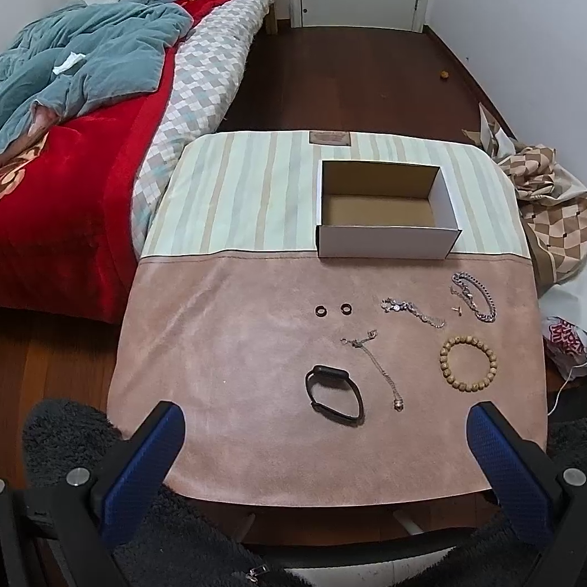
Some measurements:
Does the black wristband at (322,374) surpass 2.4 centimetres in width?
yes

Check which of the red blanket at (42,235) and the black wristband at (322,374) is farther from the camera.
the red blanket

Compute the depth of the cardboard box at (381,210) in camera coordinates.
49.5 centimetres

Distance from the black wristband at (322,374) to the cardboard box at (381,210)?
26.2 centimetres

